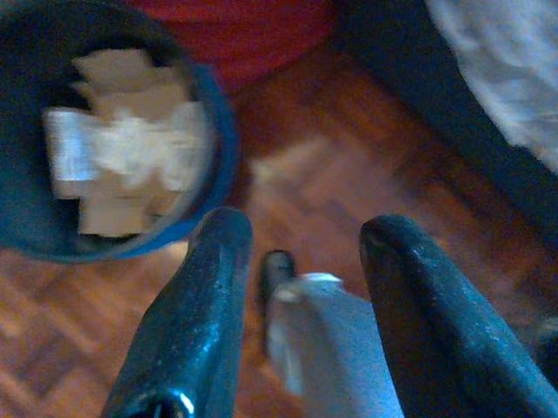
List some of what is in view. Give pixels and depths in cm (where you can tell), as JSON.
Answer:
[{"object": "wood floor", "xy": [349, 166], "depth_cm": 65.5}, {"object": "blue bin", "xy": [214, 148]}]

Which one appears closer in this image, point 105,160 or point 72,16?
point 72,16

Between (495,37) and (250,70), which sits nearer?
(495,37)

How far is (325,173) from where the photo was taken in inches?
25.74

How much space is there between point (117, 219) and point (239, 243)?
427 mm

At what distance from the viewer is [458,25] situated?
0.415m

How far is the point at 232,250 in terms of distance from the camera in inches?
2.98

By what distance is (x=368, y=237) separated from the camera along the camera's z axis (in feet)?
0.322

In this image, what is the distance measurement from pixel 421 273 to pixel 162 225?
1.273ft

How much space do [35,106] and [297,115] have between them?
40.5 cm

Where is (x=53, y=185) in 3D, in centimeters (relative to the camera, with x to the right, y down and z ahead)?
(-31.1, -3.3, 48.7)

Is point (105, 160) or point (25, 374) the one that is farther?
point (25, 374)

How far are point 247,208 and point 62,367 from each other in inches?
17.24

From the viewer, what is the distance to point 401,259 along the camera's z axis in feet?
0.247

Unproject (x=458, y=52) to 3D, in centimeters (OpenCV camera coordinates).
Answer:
(23.4, -20.2, 44.3)

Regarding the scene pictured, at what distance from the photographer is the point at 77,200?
509 millimetres

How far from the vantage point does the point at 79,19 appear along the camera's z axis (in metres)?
0.378

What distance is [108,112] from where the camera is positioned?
1.595ft
